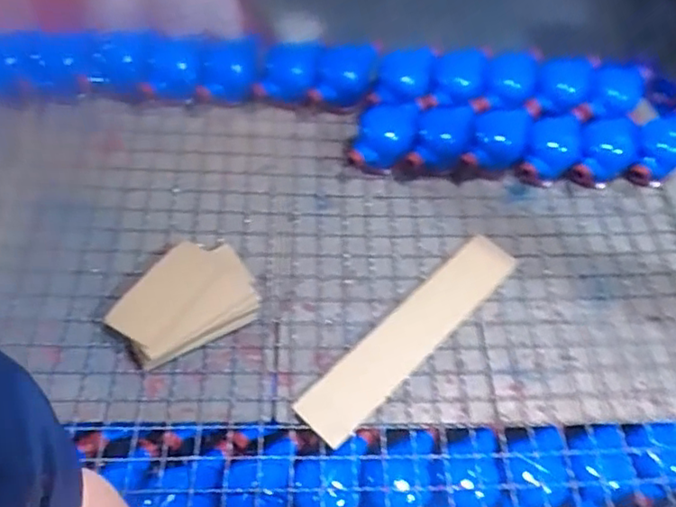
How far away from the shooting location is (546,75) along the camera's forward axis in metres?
0.938

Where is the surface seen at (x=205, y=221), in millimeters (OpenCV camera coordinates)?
(-188, -46, 857)

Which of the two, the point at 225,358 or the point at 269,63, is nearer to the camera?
the point at 225,358

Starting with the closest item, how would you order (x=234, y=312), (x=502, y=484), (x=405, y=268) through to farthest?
1. (x=502, y=484)
2. (x=234, y=312)
3. (x=405, y=268)

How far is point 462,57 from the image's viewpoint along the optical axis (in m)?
0.894

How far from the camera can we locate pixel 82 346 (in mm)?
737

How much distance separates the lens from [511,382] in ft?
2.464

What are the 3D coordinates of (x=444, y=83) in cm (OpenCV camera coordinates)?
(16.1, -25.7, 90.8)

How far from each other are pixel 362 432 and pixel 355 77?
541 mm

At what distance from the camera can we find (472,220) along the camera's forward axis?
87.5 centimetres

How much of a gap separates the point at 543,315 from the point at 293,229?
36.2cm

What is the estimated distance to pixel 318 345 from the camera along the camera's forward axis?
759 millimetres

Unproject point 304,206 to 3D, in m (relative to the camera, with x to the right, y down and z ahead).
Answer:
(-0.050, -0.069, 0.882)

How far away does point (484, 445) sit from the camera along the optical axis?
2.334 ft

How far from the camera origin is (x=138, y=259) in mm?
817

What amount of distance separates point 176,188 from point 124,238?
0.103 meters

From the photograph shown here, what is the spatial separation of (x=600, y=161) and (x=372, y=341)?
426mm

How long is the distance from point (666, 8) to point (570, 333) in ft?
3.247

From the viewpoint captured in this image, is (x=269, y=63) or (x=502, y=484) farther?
(x=269, y=63)

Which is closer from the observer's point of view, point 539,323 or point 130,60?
point 539,323

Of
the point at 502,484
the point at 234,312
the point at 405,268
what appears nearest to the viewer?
the point at 502,484

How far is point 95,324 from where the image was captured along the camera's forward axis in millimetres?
750

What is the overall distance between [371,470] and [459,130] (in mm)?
501
